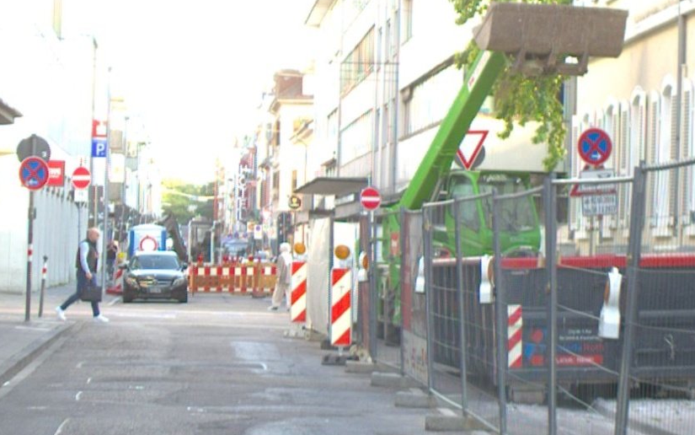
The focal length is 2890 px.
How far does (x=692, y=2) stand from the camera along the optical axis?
41.7 m

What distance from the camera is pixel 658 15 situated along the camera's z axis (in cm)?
4575

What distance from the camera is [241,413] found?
83.3ft

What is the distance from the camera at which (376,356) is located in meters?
35.6
